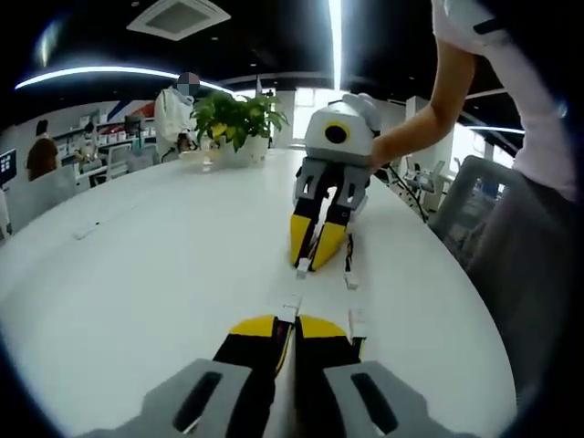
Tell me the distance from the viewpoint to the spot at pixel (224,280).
6.5 in

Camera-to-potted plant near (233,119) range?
22.3 in

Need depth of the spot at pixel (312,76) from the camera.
146.8 in

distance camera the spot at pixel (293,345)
4.1 in

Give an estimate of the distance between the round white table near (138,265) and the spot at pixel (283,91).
219.2 in

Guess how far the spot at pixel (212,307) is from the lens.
5.3 in

